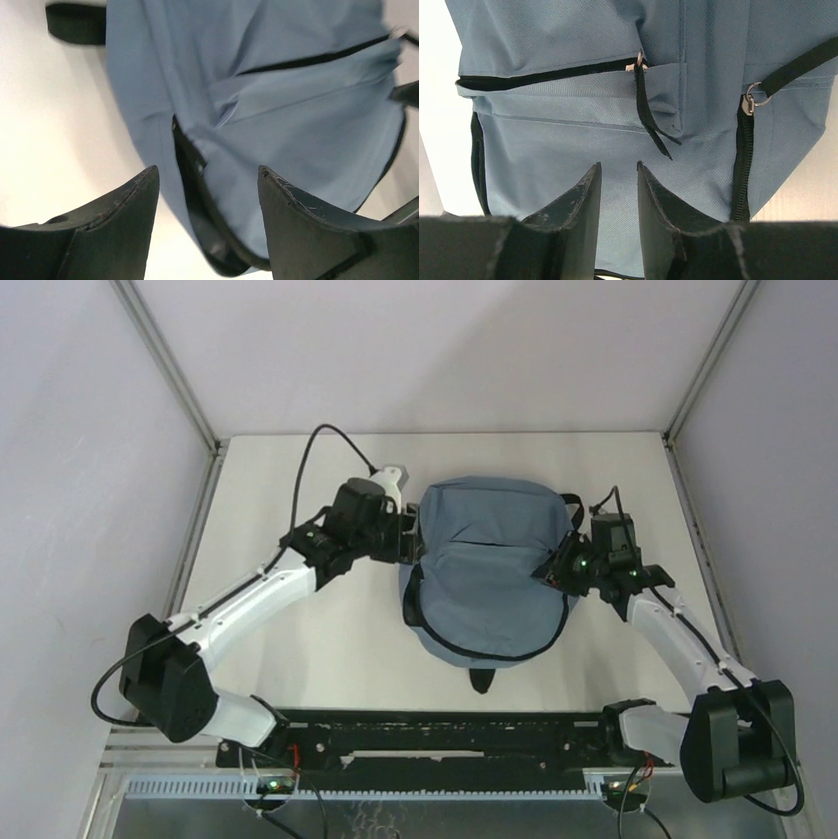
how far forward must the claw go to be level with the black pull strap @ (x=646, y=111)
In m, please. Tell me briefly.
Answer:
Something like 0.016 meters.
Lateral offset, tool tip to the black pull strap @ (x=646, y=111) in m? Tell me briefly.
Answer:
Probably 0.015 meters to the right.
